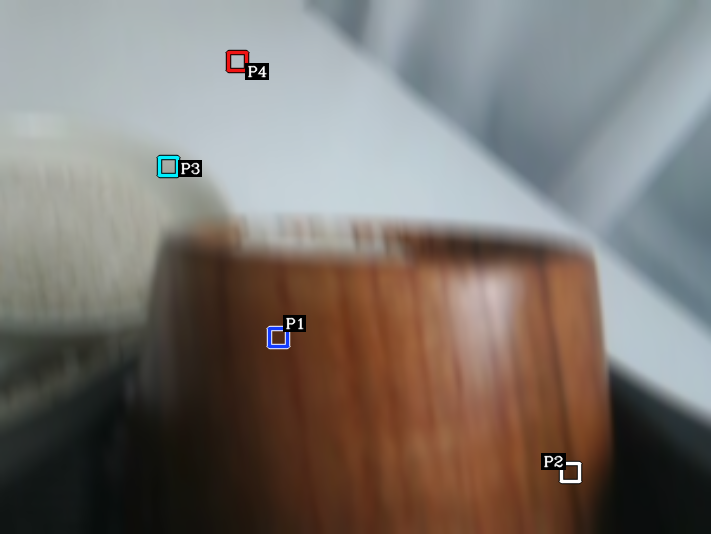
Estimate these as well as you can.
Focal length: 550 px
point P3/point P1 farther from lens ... point P3
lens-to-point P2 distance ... 3.0 in
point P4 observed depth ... 20.6 in
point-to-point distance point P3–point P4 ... 11.6 in
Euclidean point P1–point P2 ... 1.7 in
